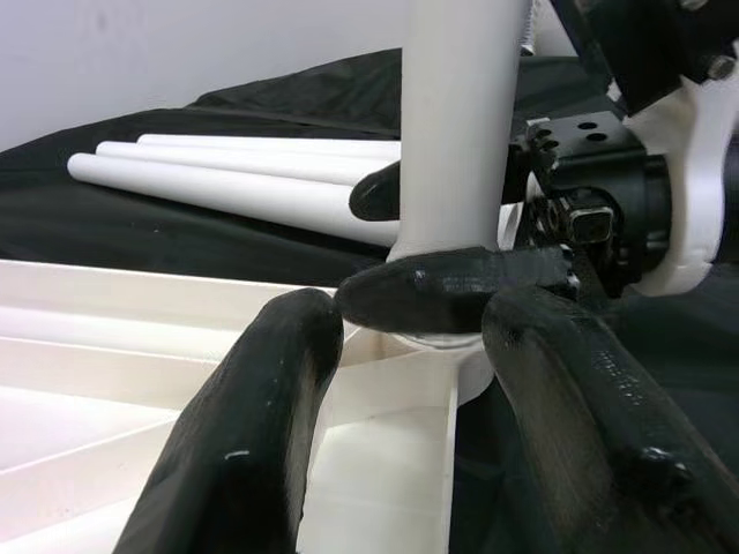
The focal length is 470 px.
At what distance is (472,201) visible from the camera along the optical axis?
13.2 cm

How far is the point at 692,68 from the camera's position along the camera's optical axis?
0.113m

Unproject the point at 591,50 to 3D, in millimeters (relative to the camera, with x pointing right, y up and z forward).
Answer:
(56, 57, 122)

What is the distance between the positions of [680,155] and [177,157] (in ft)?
1.121

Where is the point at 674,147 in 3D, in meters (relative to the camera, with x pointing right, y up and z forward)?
(0.083, 0.035, 0.129)

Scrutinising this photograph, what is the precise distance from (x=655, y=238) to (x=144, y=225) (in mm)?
325

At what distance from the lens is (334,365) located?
10.4 centimetres

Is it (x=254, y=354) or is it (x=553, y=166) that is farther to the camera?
(x=553, y=166)

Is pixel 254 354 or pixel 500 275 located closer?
pixel 254 354

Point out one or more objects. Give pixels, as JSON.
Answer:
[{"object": "tube", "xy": [455, 127]}]

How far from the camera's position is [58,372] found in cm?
21.2

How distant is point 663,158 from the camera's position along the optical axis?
134mm

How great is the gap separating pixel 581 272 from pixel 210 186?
279mm

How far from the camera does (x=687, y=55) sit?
11.1 centimetres

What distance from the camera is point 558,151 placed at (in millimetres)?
143

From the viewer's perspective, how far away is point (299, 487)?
68 mm

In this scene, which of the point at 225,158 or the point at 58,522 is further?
the point at 225,158

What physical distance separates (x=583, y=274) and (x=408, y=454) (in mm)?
94
